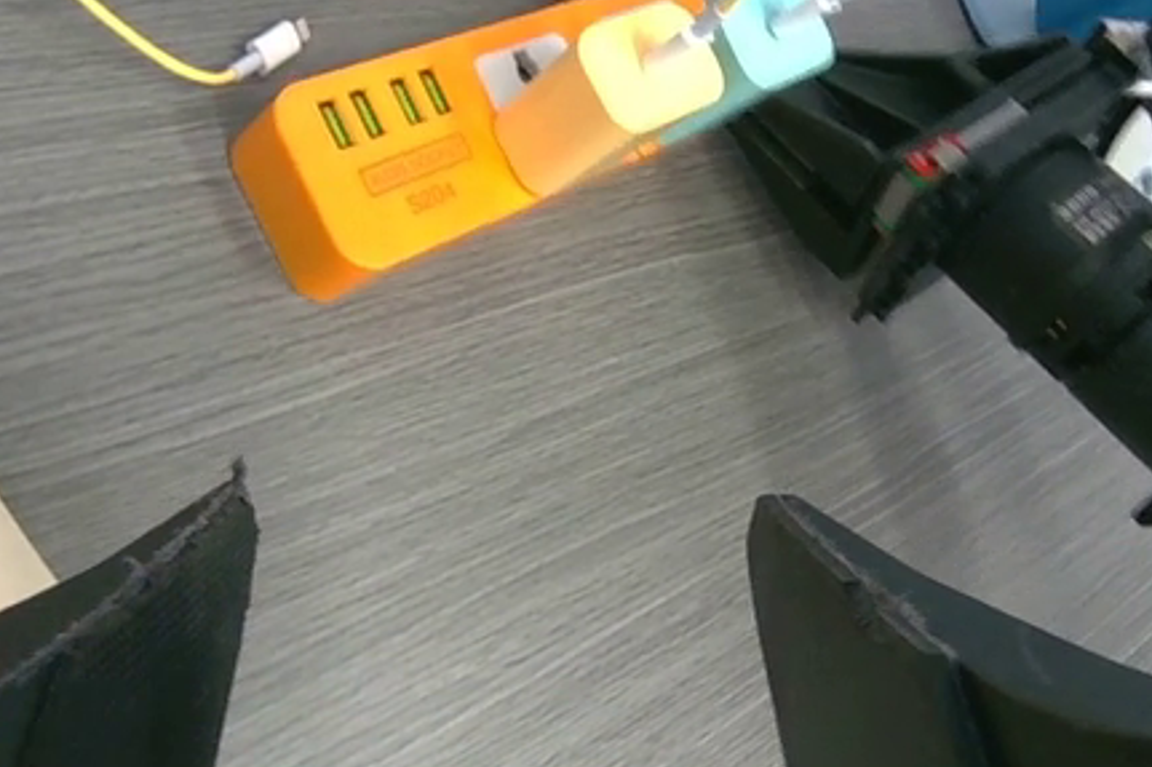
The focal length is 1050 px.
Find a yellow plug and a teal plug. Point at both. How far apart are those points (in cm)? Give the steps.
Yellow plug: pixel (618, 86), depth ≈ 24.8 cm
Teal plug: pixel (760, 57), depth ≈ 28.1 cm
Difference across the image ≈ 4.4 cm
Depth difference = 28.1 − 24.8 = 3.3 cm
Total distance = √(difference across the image² + depth difference²) = √(4.4² + 3.3²) = 5.5 cm
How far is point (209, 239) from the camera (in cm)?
26.2
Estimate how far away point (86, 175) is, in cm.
24.8
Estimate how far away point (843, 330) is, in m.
0.39
